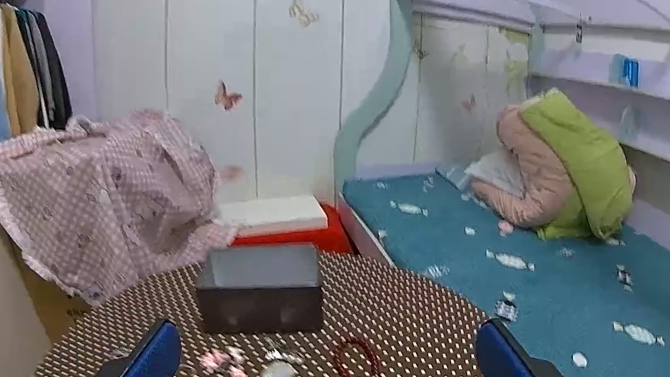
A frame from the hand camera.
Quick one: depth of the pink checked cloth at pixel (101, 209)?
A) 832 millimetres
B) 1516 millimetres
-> A) 832 millimetres
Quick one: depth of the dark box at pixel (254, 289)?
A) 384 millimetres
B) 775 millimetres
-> A) 384 millimetres
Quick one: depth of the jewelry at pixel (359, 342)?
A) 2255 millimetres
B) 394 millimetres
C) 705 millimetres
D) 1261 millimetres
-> B) 394 millimetres
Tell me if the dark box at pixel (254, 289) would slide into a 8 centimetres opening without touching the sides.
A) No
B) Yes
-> A) No
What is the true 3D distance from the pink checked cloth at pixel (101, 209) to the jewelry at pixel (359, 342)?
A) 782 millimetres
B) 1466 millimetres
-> A) 782 millimetres
